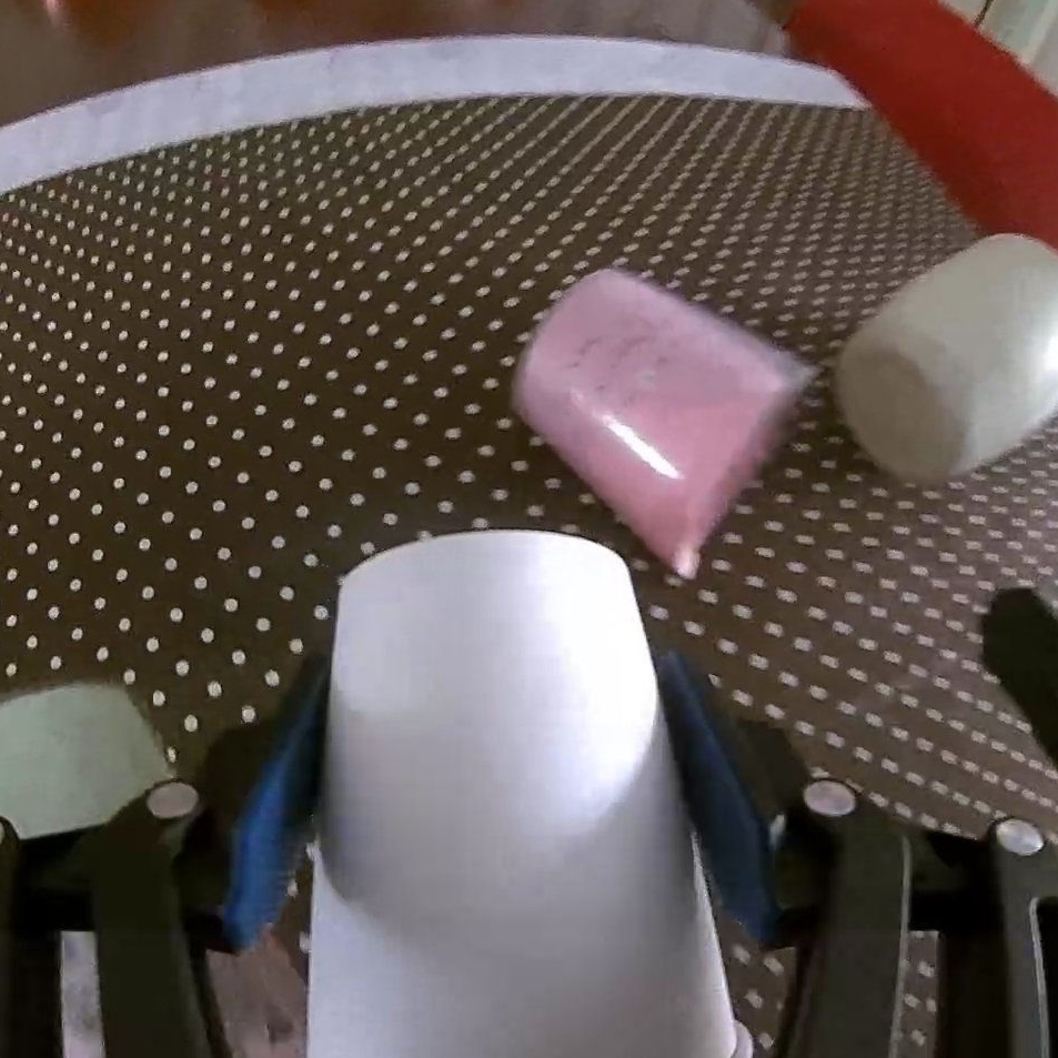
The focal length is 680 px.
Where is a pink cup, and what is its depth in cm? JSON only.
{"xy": [660, 399], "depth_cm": 16.8}
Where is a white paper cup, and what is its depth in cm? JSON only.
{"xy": [519, 975], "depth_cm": 6.7}
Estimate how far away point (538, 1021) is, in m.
0.063
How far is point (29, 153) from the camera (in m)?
0.283
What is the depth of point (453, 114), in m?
0.309
